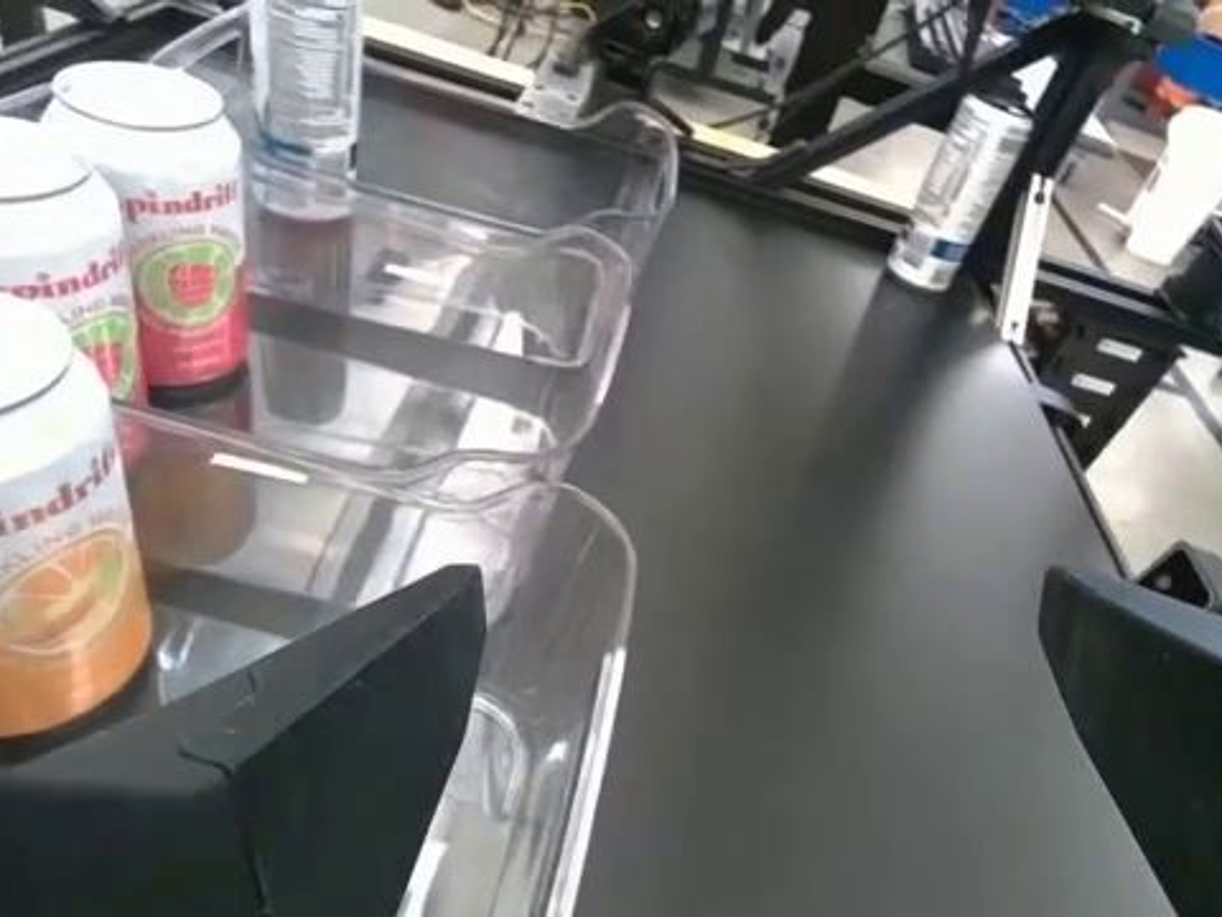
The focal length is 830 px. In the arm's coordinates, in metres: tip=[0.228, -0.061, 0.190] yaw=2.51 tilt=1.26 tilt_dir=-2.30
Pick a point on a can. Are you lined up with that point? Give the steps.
Can: pixel (6, 582)
Where the gripper would land if lowered straight down: below the image
Gap right in the image ≈ -0.152 m
Gap up in the image ≈ 0.067 m
Image right, in the arm's axes = (cos(yaw), sin(yaw)) = (cos(2.51), sin(2.51)) = (-0.807, 0.590)
Image up, in the arm's axes = (-sin(yaw), cos(yaw)) = (-0.590, -0.807)
Move = gap right × image right + gap up × image up = -0.152 × (-0.807, 0.590) + 0.067 × (-0.590, -0.807) = (0.083, -0.144) m
Goal = tip + move = (0.228, -0.061) + (0.083, -0.144) = (0.311, -0.205) m
Length of the move = √(0.083² + (-0.144)²) = 0.166 m
Lined up (within 0.02 m)? 0.166 ≥ 0.02, so no
